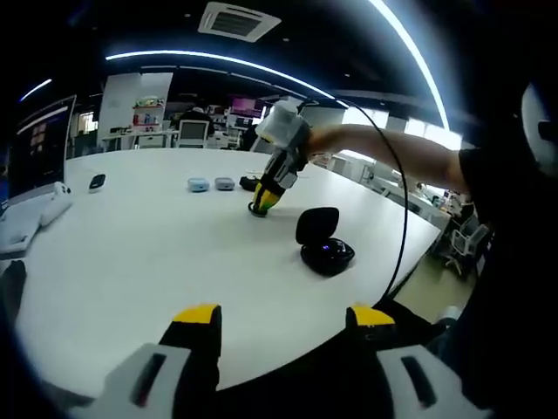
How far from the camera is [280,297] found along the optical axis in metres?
0.186

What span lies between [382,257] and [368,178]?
5.008 m

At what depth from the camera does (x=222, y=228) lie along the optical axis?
28.1 centimetres

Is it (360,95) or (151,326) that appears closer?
(151,326)

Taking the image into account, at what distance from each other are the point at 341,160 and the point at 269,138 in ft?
16.136

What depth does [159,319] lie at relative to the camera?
0.390 ft

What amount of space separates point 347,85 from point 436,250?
4.239 metres

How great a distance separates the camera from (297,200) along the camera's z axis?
480 millimetres

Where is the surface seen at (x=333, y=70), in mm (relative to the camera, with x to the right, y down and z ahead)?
(1103, -3286, 2911)

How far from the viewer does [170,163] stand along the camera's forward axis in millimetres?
564

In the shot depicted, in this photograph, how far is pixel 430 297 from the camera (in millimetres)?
1358

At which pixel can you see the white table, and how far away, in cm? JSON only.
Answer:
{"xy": [131, 253], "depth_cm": 17.2}

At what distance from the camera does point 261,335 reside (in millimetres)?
140

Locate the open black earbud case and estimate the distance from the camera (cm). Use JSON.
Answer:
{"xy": [325, 247], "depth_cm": 26.3}

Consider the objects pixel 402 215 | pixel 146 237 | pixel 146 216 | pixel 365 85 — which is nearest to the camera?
pixel 146 237

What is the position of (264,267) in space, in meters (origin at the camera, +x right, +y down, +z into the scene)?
(-0.023, 0.059, 0.225)

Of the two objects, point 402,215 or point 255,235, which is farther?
point 402,215

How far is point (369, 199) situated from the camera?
0.724m

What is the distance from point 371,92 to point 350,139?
4.801 meters
